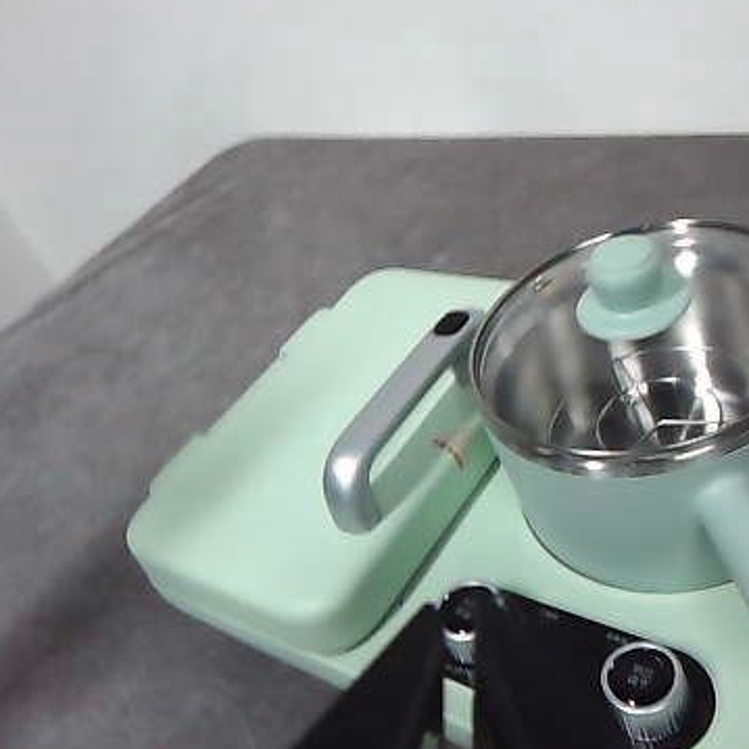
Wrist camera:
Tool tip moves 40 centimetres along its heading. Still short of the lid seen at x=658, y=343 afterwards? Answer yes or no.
No.
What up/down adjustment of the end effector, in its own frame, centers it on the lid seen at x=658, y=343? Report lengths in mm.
52 millimetres down.
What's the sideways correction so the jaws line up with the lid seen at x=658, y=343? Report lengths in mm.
90 millimetres to the right.
